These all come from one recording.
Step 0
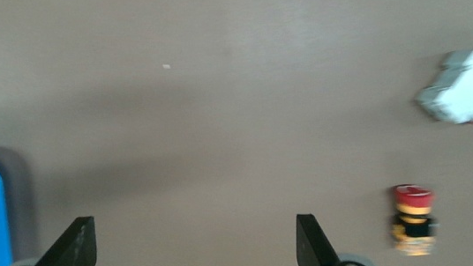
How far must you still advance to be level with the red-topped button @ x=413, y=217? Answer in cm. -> 22.1
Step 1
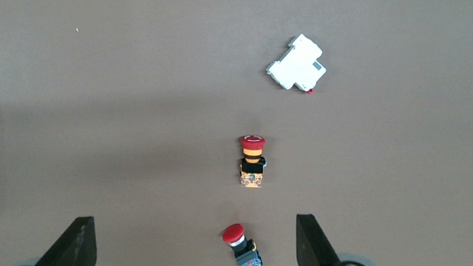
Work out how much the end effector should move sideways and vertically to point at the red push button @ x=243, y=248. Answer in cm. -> right by 5.4, down by 23.0
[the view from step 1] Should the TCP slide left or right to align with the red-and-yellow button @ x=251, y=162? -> right
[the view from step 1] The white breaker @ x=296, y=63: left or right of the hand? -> right
